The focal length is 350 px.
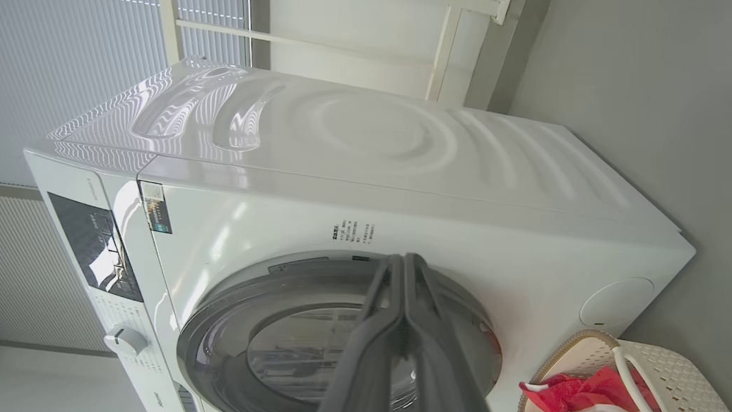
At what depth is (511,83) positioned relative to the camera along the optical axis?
1.14 m

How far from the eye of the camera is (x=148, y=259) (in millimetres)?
461

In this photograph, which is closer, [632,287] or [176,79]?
[632,287]

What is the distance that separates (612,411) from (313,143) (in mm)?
586

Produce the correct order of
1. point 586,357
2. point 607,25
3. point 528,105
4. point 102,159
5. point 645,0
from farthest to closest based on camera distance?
point 528,105 → point 607,25 → point 645,0 → point 586,357 → point 102,159

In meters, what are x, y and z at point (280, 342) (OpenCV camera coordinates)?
(-0.135, 0.213, 0.532)

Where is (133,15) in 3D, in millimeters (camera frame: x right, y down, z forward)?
(-817, -666, 1302)

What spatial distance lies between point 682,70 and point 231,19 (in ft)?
4.40

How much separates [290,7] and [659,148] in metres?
1.21

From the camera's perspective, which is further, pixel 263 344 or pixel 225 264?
pixel 263 344

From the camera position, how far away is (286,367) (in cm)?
58.2

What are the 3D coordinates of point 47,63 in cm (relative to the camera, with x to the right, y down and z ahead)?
(-116.5, -52.1, 134.2)

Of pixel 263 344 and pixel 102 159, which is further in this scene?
pixel 263 344

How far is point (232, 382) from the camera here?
0.55m

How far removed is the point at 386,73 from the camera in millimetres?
1375

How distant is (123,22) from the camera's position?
1305 millimetres

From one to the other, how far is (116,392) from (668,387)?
8.994 feet

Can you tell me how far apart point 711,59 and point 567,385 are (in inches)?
21.91

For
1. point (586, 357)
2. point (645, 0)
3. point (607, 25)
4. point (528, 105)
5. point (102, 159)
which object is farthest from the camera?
point (528, 105)

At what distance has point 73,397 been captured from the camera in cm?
201.3

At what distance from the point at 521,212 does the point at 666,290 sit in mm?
299

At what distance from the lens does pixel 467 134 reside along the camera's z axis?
682 millimetres

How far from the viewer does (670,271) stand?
45.0cm
